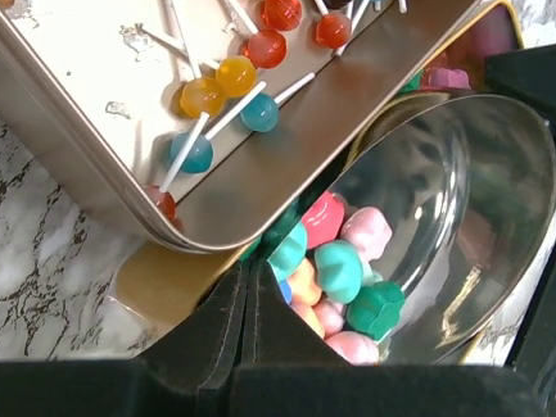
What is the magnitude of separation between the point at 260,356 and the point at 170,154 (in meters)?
0.108

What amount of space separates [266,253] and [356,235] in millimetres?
55

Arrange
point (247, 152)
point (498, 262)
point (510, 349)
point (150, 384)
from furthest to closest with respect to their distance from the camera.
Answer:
1. point (510, 349)
2. point (498, 262)
3. point (247, 152)
4. point (150, 384)

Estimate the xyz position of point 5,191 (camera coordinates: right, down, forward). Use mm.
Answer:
(-79, -5, 144)

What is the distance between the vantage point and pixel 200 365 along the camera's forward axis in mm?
74

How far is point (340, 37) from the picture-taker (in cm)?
20.2

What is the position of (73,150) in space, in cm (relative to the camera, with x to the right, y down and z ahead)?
(-4.9, -1.4, 12.0)

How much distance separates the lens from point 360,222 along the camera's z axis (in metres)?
0.199

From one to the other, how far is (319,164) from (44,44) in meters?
0.087

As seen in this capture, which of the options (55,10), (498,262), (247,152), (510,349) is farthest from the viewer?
(510,349)

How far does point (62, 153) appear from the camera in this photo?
13.0cm

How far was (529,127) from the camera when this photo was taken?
7.55 inches

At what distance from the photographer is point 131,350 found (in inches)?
6.86

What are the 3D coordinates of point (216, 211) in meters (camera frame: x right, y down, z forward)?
(-0.019, 0.001, 0.156)

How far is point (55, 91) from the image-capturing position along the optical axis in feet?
0.321

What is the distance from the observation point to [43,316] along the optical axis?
15.4 cm

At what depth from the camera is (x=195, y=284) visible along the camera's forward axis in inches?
5.50

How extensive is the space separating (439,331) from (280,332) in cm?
16.2

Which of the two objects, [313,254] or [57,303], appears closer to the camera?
[57,303]

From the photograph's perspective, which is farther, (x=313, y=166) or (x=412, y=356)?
(x=412, y=356)

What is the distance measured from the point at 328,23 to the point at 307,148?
0.226ft

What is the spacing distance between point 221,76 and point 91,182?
0.064 metres

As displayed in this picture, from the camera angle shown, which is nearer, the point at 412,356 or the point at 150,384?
the point at 150,384
